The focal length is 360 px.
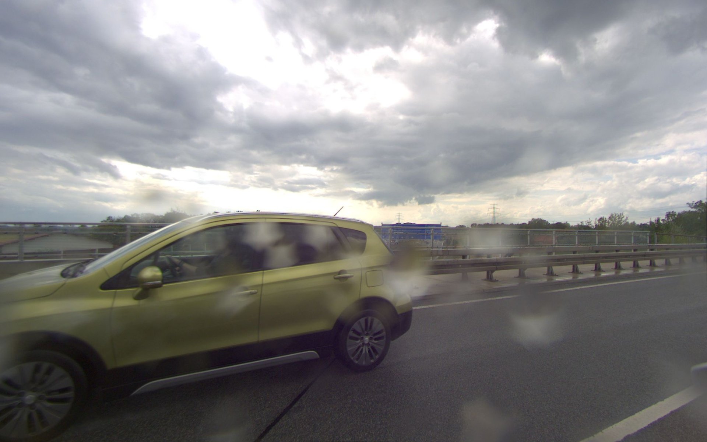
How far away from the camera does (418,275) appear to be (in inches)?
154

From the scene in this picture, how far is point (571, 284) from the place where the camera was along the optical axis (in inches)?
360

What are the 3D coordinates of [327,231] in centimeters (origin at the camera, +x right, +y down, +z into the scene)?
(-29, 7, 366)

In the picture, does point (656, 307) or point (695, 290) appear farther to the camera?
point (695, 290)

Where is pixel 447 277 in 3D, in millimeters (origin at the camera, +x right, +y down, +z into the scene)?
(1067, 603, 4212)

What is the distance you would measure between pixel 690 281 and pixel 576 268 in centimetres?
272

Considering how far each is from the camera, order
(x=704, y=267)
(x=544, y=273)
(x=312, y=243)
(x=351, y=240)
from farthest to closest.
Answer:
(x=704, y=267) → (x=544, y=273) → (x=351, y=240) → (x=312, y=243)

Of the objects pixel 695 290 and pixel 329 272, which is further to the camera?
pixel 695 290

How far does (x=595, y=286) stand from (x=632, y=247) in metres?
5.47

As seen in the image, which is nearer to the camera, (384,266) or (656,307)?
(384,266)

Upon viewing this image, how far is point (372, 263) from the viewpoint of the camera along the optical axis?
3747mm

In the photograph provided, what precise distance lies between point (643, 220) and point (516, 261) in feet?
252

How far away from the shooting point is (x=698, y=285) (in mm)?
9503

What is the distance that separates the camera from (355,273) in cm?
359

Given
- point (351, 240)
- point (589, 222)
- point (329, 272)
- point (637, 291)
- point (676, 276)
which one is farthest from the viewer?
point (589, 222)

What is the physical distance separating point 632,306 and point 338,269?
6403 millimetres

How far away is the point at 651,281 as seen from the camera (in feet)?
32.5

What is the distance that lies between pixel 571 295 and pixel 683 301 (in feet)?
7.10

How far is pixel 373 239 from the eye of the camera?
12.5 ft

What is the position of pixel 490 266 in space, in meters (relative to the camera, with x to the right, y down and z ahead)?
(3.41, 1.06, 9.19)

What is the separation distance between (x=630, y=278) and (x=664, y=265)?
427 centimetres

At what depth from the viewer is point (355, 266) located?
3680 millimetres

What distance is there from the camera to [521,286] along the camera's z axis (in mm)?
8878
